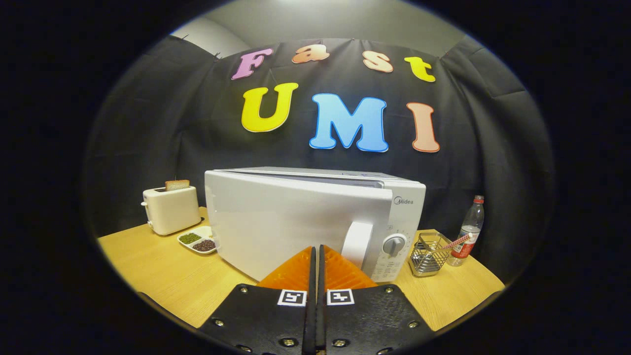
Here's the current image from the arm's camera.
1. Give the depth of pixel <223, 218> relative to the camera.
227mm
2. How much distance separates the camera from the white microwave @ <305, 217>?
157mm
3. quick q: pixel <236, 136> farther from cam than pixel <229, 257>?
yes
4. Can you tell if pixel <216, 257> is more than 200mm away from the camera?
yes
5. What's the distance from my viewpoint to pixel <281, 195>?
166mm
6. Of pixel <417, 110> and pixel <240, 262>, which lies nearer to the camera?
pixel <240, 262>
